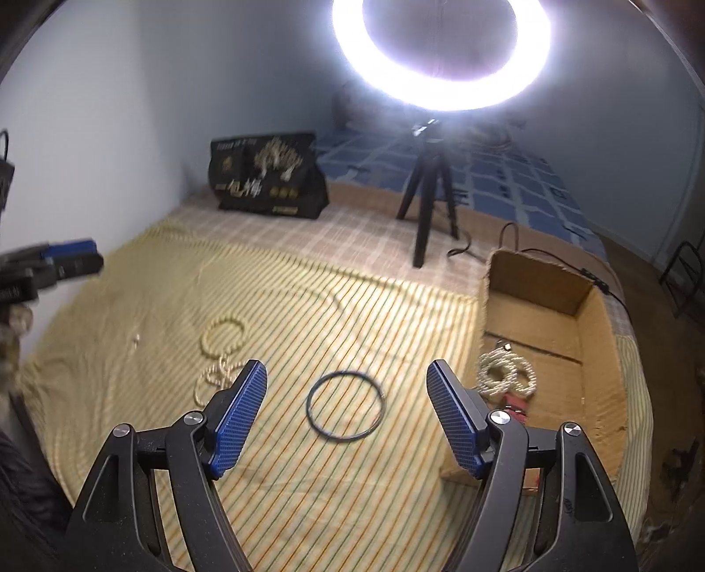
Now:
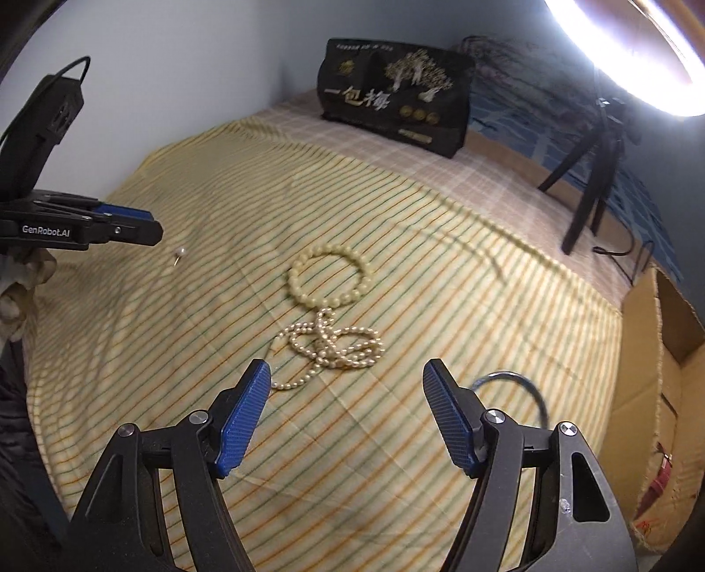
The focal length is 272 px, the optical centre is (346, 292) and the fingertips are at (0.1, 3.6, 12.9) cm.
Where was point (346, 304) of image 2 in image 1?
[234, 351]
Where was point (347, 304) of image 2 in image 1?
[235, 351]
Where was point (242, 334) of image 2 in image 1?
[181, 380]
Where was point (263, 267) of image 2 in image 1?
[187, 338]
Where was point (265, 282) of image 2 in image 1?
[189, 347]
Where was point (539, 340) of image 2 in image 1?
[374, 343]
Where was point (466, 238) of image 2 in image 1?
[314, 286]
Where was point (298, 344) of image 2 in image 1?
[211, 379]
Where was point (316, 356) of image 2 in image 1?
[220, 384]
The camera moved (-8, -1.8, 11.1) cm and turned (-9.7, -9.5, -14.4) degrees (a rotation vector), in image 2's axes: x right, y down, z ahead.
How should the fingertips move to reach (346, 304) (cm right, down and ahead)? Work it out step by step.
Match in image 1: (234, 351)
Lens distortion: too large to triangulate
Depth: about 18.2 cm
Right of the camera = (x - centre x) * depth / focal length = (346 - 346) * 18.2 / 272 = 0.0 cm
Down from the camera = (y - centre y) * depth / focal length = (304 - 292) * 18.2 / 272 = 0.8 cm
Offset = (right, down, depth) - fingertips = (0.0, 0.8, 18.2) - (0.1, 3.6, 12.9) = (-0.1, -2.8, 5.3) cm
Would closing now pinch that exact spot? no
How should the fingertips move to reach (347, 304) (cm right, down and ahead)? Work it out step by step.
Match in image 1: (235, 351)
Lens distortion: too large to triangulate
Depth: about 18.2 cm
Right of the camera = (x - centre x) * depth / focal length = (347 - 346) * 18.2 / 272 = 0.1 cm
Down from the camera = (y - centre y) * depth / focal length = (304 - 292) * 18.2 / 272 = 0.8 cm
Offset = (right, down, depth) - fingertips = (0.1, 0.8, 18.2) - (0.1, 3.6, 12.9) = (0.0, -2.8, 5.3) cm
Would closing now pinch that exact spot? no
